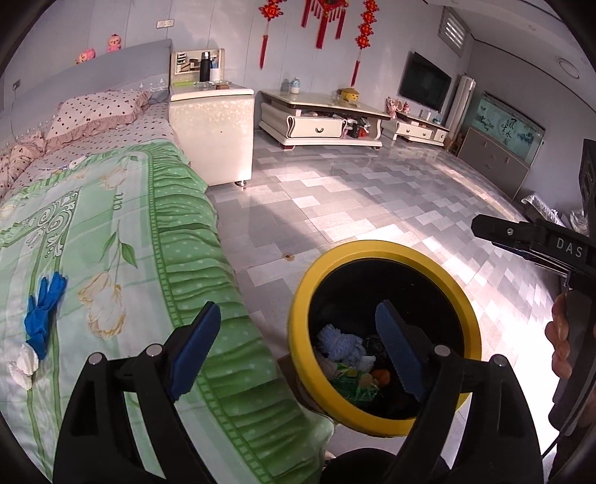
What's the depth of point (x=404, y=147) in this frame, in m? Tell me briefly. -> Looks like 2.87 m.
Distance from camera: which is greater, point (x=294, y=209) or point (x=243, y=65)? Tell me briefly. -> Point (x=243, y=65) is further.
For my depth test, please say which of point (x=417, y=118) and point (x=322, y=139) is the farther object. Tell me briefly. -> Probably point (x=417, y=118).
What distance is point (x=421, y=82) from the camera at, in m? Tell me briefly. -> Maybe 2.77 m.
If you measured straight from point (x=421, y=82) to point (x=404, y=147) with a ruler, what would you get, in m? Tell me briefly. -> The distance is about 1.44 m.
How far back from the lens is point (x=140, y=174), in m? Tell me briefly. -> Its depth is about 0.41 m.
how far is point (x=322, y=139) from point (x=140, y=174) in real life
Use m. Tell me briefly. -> Roughly 1.85 m in a straight line.
